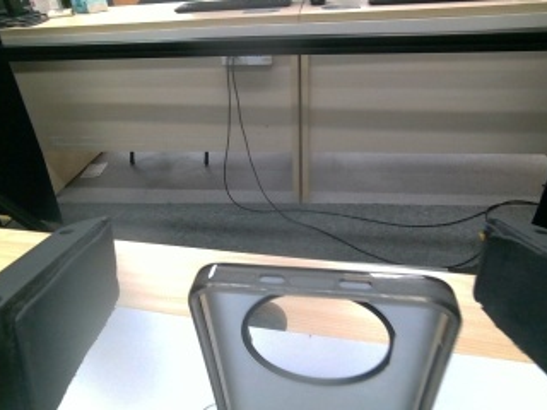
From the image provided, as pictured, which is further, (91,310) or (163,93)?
(163,93)

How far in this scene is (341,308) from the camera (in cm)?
32.4

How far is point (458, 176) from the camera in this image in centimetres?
171.9

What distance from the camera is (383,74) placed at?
1236mm

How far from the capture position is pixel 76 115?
144.9cm

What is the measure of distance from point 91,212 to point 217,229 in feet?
2.04

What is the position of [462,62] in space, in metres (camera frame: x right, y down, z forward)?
(0.595, -0.451, 1.186)

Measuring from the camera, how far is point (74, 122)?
4.817 feet

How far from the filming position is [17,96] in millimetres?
1064

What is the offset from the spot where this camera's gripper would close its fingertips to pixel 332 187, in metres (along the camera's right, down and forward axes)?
(0.261, -0.088, 1.591)

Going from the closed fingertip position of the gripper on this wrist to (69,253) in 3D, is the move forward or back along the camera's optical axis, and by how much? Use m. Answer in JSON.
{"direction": "back", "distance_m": 0.041}

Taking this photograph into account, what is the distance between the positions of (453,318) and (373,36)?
83.5 centimetres

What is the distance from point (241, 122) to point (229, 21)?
1.226ft

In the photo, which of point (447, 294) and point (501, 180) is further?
point (501, 180)

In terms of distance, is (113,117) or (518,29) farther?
(113,117)

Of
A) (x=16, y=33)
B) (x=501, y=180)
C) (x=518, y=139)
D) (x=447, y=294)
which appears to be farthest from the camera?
(x=501, y=180)

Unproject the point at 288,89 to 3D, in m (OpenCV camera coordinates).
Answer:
(0.049, -0.404, 1.303)

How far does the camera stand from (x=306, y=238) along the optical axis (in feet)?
4.75

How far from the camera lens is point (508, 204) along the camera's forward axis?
1545 millimetres

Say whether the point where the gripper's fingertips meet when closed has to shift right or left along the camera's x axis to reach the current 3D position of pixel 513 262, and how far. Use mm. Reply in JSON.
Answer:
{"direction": "right", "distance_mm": 47}

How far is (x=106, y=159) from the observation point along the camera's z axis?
205.5 cm

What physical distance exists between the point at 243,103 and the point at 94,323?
4.358ft

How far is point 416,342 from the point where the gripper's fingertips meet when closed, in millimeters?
54

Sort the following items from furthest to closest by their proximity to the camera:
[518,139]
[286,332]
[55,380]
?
[518,139] > [286,332] > [55,380]

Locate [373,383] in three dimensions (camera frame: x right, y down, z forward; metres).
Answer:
(0.036, 0.065, 0.136)

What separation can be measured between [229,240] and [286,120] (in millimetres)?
509

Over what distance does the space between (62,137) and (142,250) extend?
1.38 m
